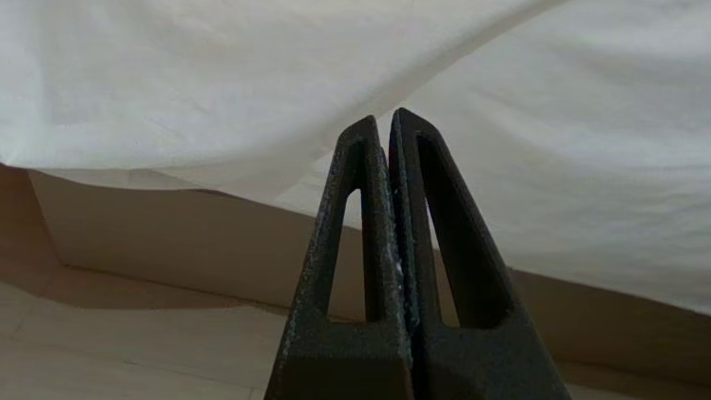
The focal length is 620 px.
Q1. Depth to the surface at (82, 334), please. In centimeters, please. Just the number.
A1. 86.4

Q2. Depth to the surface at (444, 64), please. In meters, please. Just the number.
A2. 0.460

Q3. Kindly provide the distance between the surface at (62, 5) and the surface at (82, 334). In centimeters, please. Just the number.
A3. 53.4

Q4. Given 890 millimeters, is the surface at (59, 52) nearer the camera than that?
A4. Yes.

